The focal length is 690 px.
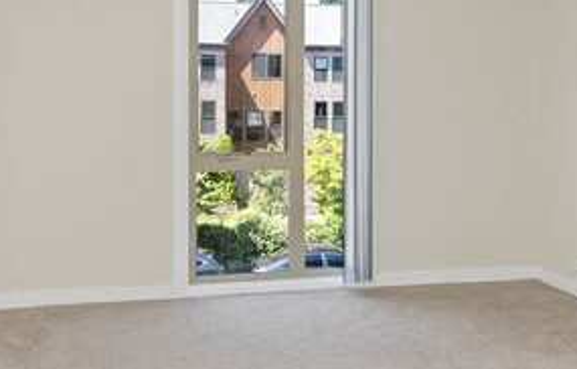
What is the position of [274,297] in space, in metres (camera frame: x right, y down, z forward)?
(-0.10, 0.70, 4.45)

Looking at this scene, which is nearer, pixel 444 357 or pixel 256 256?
pixel 444 357

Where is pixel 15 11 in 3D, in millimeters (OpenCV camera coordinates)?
(-1648, -1041, 3965)

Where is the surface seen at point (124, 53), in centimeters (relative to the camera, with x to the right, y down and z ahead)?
(-102, -81, 417)

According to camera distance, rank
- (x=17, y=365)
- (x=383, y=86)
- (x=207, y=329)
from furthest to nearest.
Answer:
(x=383, y=86), (x=207, y=329), (x=17, y=365)

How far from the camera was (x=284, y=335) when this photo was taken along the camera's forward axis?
3.73 meters

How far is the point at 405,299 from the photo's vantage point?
14.5 ft

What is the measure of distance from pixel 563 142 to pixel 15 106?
139 inches

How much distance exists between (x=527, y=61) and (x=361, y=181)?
5.02 feet

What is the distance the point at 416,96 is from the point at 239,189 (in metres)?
1.35

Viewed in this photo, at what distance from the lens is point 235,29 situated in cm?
444

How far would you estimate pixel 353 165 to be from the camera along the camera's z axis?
14.7ft

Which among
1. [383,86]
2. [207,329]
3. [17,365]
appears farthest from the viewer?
[383,86]

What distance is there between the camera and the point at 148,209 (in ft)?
14.1

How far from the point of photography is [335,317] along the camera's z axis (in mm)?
4049

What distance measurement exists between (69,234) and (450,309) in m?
2.34

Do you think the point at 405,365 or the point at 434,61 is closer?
the point at 405,365

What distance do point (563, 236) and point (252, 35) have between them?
2.45 m

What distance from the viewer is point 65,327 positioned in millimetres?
3780

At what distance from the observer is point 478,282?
487cm

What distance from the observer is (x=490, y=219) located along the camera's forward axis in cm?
490

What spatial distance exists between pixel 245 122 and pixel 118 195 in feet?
3.14

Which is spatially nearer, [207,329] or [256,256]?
[207,329]
